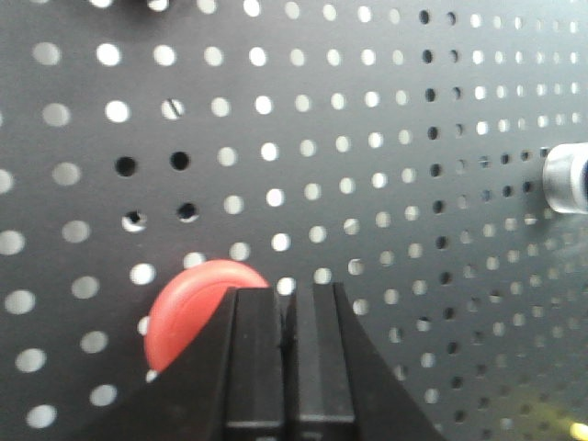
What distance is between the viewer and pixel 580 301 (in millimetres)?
260

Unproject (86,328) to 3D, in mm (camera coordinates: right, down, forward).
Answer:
(-57, 37, 130)

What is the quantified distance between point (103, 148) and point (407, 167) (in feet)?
0.389

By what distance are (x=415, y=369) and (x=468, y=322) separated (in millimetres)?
37

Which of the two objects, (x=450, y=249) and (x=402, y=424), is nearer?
(x=402, y=424)

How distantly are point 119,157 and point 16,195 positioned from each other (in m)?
0.028

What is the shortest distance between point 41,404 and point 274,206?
90 millimetres

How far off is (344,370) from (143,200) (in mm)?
84

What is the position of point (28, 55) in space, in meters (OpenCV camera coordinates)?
(-0.068, -0.038, 0.121)

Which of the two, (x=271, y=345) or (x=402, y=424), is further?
(x=271, y=345)

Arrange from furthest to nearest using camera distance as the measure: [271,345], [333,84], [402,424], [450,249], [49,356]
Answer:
1. [450,249]
2. [333,84]
3. [49,356]
4. [271,345]
5. [402,424]

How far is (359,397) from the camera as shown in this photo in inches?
2.80

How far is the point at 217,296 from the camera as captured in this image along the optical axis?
12.7cm

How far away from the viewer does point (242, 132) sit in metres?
0.151

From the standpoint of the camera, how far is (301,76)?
162 millimetres

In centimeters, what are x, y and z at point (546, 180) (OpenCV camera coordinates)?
(13.5, -1.0, 23.5)

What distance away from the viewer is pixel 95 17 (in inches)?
5.08

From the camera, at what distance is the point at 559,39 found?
0.784 feet

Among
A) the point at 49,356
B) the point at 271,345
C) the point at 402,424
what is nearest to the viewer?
the point at 402,424

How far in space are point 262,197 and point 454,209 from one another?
0.097 meters

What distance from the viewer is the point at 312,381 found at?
2.97 inches

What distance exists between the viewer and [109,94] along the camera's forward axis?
131 millimetres

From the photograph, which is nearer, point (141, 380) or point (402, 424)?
point (402, 424)
